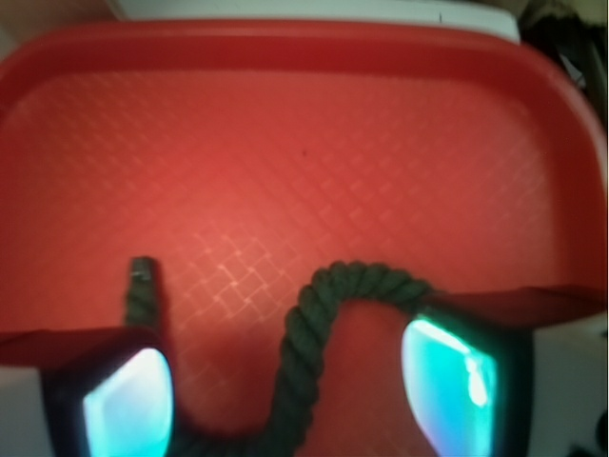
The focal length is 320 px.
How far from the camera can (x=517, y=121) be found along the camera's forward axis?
0.13 meters

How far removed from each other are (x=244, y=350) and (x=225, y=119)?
0.10 metres

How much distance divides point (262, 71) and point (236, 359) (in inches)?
4.93

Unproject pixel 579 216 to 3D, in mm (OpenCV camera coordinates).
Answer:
(117, -7, 116)

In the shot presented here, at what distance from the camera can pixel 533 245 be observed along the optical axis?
12.0cm

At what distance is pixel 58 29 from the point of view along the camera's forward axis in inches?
5.66

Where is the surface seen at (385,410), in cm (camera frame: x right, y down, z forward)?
(3.4, 6.2, 10.7)

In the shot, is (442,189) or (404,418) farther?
(442,189)

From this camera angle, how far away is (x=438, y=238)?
121 millimetres

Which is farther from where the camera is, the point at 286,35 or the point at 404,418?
the point at 286,35

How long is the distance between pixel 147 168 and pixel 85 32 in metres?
0.08

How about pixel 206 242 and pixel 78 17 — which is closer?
pixel 206 242

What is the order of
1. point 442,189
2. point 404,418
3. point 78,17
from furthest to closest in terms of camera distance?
point 78,17 → point 442,189 → point 404,418

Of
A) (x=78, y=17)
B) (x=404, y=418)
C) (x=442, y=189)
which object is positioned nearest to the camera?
(x=404, y=418)

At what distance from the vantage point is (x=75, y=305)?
12.2 centimetres

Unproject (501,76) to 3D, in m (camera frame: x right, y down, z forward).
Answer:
(0.096, -0.070, 0.132)

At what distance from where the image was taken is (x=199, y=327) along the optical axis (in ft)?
0.38

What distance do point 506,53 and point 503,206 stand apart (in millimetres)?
68

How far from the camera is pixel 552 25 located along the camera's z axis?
15.0cm

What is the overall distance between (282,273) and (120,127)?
10.1cm

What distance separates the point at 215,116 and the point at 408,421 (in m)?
0.14

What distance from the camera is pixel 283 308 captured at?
0.12 metres

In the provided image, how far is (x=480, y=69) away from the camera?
133 mm
